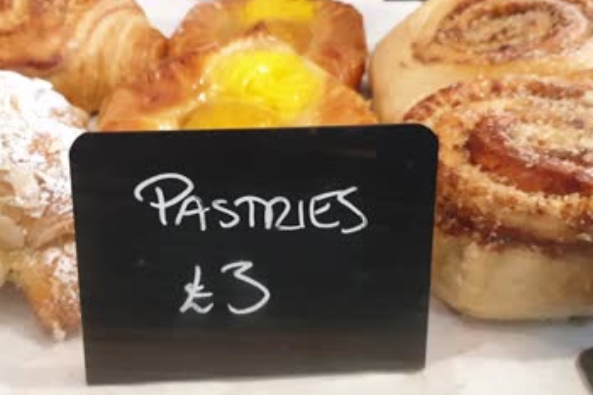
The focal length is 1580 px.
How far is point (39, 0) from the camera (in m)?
0.619
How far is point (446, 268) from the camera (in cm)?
50.6
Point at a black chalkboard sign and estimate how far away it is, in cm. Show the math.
Pixel: (254, 251)
Opposite edges: (78, 261), (431, 241)
Size in pixels = √((431 - 78)² + (261 - 241)²) = 354 px
Physical size ≈ 10.5 cm
Depth = focal length × physical size / size in pixels = 1580 × 10.5 / 354 = 46.9 cm
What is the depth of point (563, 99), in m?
0.539
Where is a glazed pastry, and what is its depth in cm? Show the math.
Pixel: (236, 94)
Opposite edges: (110, 100), (358, 94)
Size in pixels = √((358 - 110)² + (100 - 94)²) = 248 px
Physical size ≈ 8.8 cm
Depth = focal length × physical size / size in pixels = 1580 × 8.8 / 248 = 56.1 cm
